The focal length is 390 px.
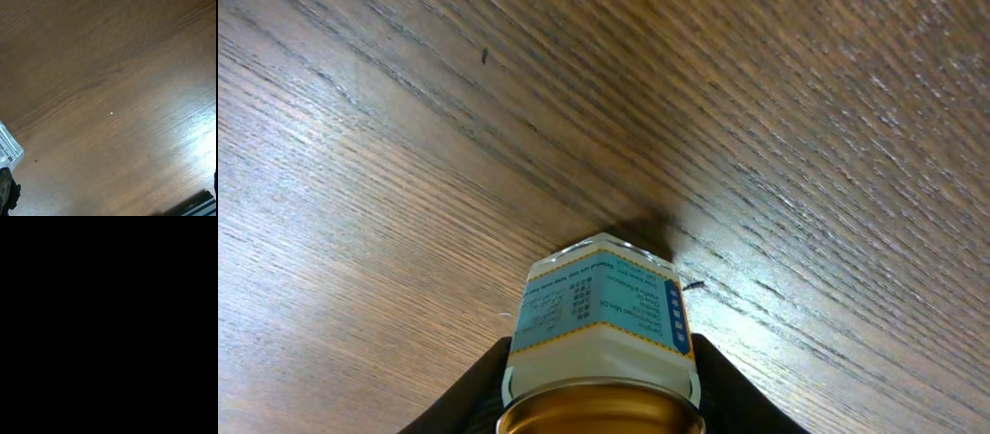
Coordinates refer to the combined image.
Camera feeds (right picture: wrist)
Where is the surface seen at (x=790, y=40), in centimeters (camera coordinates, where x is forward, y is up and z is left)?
(7.4, 3.4, -3.5)

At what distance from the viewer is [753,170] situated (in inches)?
3.52

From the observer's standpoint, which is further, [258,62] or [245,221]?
[245,221]

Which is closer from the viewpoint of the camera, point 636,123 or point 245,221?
point 636,123

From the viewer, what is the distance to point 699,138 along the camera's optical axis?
86mm

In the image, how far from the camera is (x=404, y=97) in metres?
0.09

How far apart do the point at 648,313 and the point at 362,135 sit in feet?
0.26

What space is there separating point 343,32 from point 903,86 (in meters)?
0.11

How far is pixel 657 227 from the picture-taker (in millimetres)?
101

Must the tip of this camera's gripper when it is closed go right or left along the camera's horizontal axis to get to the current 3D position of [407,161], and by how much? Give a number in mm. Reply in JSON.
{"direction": "left", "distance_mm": 48}

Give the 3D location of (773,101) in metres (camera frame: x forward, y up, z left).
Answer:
(0.080, 0.024, -0.035)

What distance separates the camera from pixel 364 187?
0.10 metres

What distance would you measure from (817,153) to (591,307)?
0.06m

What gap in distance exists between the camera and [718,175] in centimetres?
9.1

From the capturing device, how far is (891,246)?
0.10 m

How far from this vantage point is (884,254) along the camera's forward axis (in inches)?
3.90

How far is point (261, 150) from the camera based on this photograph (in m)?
0.10

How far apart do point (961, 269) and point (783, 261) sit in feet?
0.15

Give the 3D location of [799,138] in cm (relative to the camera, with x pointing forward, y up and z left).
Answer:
(8.4, 1.7, -4.2)

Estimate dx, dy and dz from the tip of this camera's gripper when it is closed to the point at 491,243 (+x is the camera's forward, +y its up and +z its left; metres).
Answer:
(0.013, 0.027, 0.031)

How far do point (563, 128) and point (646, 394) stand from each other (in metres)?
0.06

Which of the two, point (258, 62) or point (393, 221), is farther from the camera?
point (393, 221)

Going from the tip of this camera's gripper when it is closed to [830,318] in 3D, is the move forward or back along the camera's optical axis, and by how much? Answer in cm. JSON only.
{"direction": "forward", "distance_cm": 1.8}

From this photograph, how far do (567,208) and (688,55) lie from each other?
4.6 centimetres

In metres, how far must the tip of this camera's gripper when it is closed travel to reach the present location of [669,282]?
0.02
